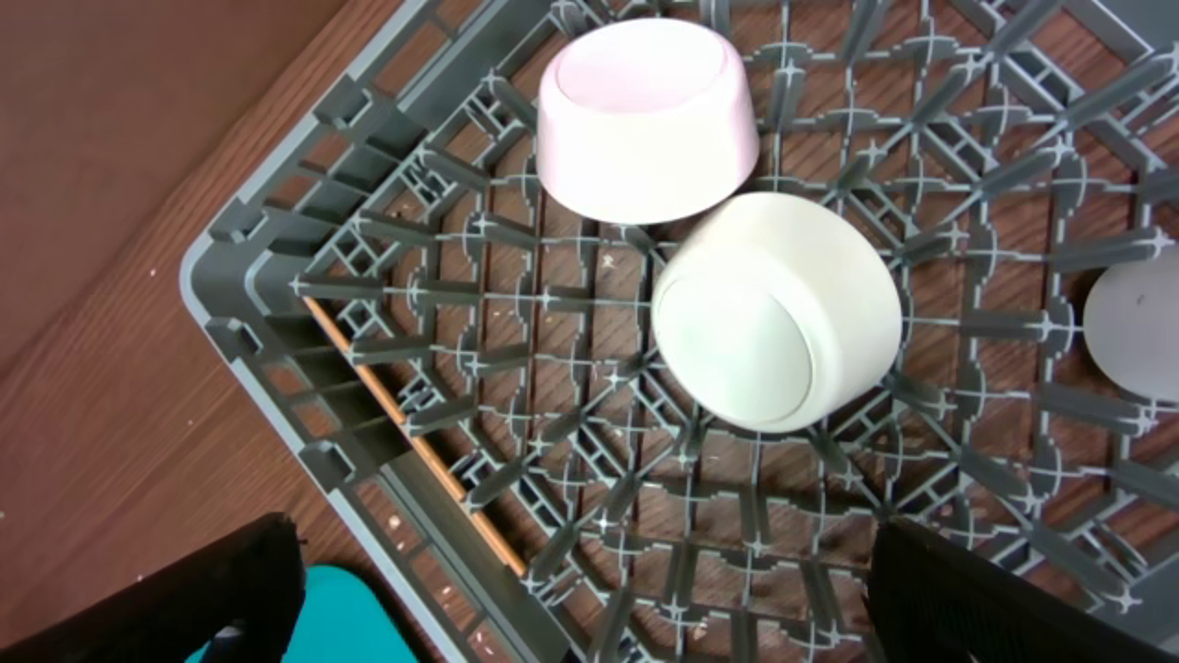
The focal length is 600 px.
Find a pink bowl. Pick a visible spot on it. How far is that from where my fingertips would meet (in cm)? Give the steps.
Where the fingertips would meet: pixel (582, 548), depth ≈ 9.5 cm
Pink bowl: pixel (649, 127), depth ≈ 26.4 cm
Ahead = object depth - fingertip depth = 26.4 - 9.5 = 16.9 cm
Right of the fingertips ≈ 2.9 cm
Down from the fingertips ≈ -12.4 cm
Total distance = sqrt(ahead^2 + right^2 + down^2) = sqrt(16.9^2 + 2.9^2 + (-12.4)^2) = 21.2 cm
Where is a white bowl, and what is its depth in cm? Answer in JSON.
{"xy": [776, 302], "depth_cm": 24.8}
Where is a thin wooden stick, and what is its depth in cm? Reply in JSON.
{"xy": [489, 533], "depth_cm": 38.5}
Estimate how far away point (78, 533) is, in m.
0.508
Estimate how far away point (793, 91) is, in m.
0.298
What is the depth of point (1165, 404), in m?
0.304
